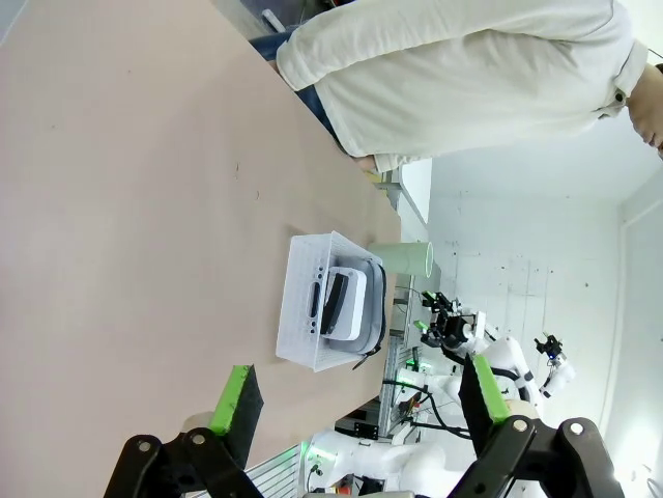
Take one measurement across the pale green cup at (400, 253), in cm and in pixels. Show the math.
Real size: about 7.6 cm
Edge pixels: (400, 243), (400, 273)
Apparent size = 273 - 243 = 30 px
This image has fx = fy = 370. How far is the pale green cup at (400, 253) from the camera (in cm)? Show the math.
Distance = focal length * real size / apparent size = 370 * 7.6 / 30 = 93.7 cm
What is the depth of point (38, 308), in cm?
22.8
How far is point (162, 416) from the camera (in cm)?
35.7
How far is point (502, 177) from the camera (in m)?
3.455
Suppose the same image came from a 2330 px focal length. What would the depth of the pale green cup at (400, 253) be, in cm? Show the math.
Distance = focal length * real size / apparent size = 2330 * 7.6 / 30 = 590.3 cm
